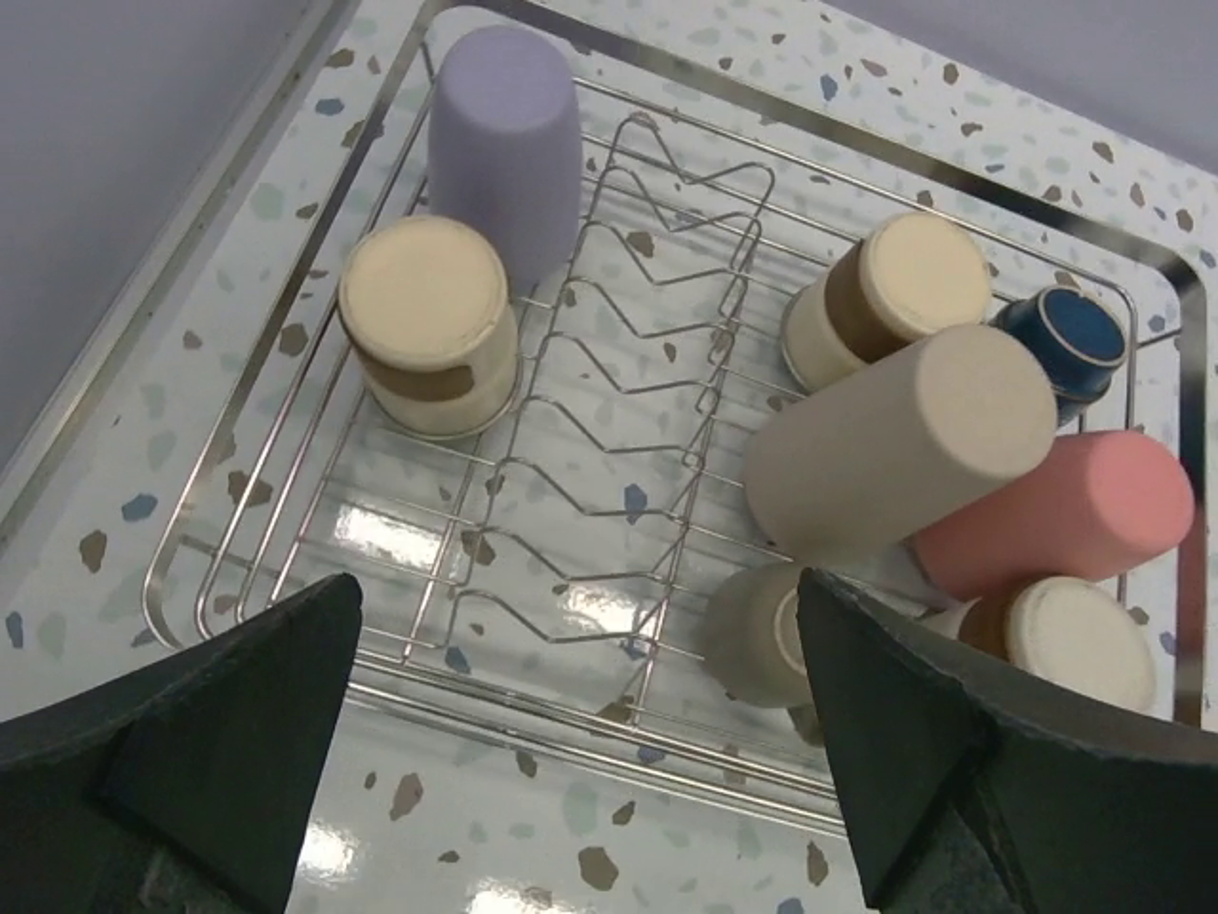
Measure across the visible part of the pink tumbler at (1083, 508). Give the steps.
Physical size ≈ 12.3 cm
Endpoints: (932, 581), (1179, 463)
Size in the image = √((1179 − 932)² + (581 − 463)²) = 274 px
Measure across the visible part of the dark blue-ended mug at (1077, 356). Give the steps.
Physical size ≈ 5.7 cm
Endpoints: (1036, 296), (1103, 393)
Size in the image = √((1103 − 1036)² + (393 − 296)²) = 118 px
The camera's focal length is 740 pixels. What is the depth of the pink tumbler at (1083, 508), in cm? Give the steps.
Distance = focal length × physical size / size in the image = 740 × 12.3 / 274 = 33.2 cm
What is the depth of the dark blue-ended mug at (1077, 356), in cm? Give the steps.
Distance = focal length × physical size / size in the image = 740 × 5.7 / 118 = 35.7 cm
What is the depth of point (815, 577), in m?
0.139
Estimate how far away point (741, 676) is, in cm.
32.4
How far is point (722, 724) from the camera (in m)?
0.373
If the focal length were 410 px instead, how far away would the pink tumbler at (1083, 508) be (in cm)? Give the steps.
Distance = focal length × physical size / size in the image = 410 × 12.3 / 274 = 18.4 cm
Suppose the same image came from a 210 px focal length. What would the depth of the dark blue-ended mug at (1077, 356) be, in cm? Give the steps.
Distance = focal length × physical size / size in the image = 210 × 5.7 / 118 = 10.1 cm
